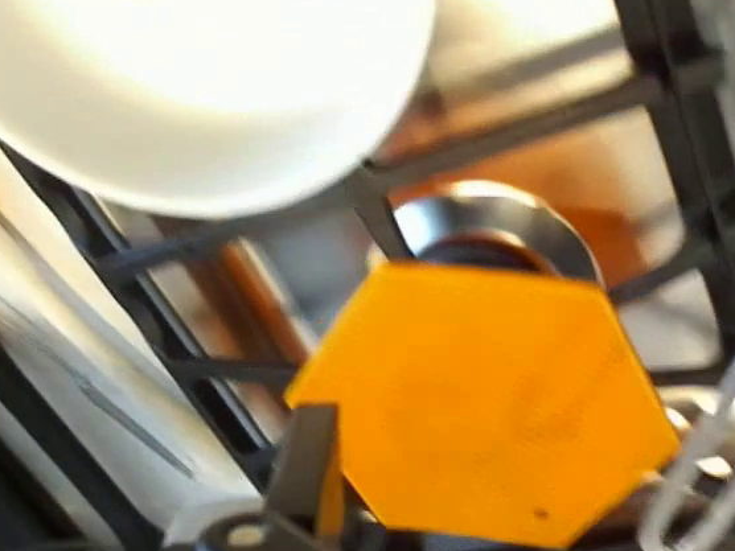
What's the minimum gripper opening that fits around the whole coaster? Tell me briefly.
=> About 18.1 cm, judging by the image.
